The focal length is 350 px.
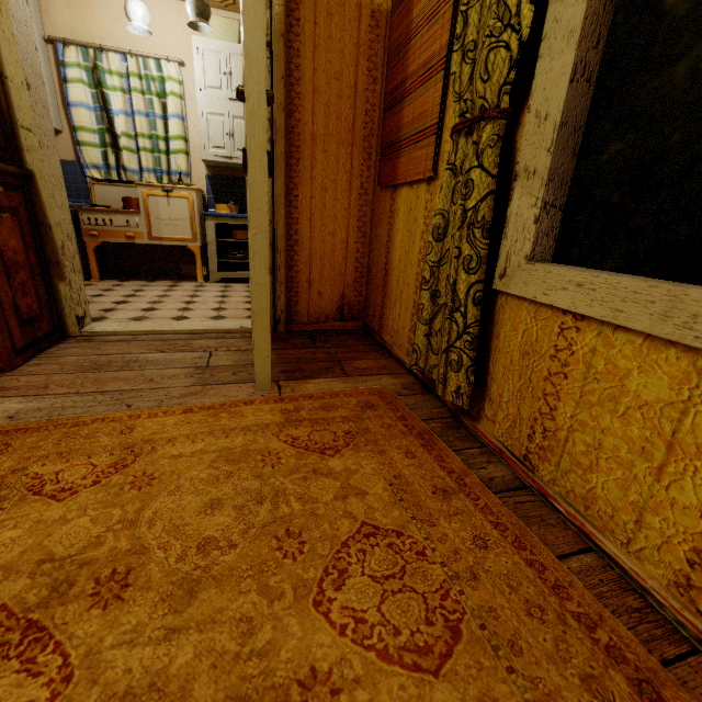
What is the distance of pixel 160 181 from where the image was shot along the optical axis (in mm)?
4219

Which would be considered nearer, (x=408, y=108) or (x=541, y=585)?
(x=541, y=585)

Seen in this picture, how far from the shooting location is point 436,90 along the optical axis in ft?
5.20

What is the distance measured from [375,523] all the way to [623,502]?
63 centimetres

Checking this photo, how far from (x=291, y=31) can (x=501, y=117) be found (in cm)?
166

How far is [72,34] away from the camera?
3.65 metres

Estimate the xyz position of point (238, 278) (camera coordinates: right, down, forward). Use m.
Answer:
(-1.52, -0.98, 4.73)

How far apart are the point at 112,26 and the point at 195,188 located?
183 centimetres

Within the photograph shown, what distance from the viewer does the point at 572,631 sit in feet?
2.42

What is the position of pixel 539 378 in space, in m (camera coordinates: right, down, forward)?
(0.60, 0.09, 1.12)

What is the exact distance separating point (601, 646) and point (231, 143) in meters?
4.73

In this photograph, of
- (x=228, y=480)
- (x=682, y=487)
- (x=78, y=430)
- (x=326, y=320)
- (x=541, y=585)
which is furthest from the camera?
(x=326, y=320)

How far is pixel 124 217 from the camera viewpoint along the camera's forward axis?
12.4 feet

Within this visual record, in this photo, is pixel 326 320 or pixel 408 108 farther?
pixel 326 320

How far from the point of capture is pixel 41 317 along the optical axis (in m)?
2.00

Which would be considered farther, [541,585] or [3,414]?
[3,414]

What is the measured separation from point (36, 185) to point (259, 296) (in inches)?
62.4

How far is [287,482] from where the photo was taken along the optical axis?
1.10 meters

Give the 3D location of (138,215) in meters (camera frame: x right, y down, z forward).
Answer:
(-2.31, -1.47, 3.82)

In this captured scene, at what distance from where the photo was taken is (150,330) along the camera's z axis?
2365 millimetres

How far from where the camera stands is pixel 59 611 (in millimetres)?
712

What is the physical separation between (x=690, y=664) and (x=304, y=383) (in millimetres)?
1513

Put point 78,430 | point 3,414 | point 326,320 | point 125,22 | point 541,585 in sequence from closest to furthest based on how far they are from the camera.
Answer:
point 541,585 < point 78,430 < point 3,414 < point 326,320 < point 125,22
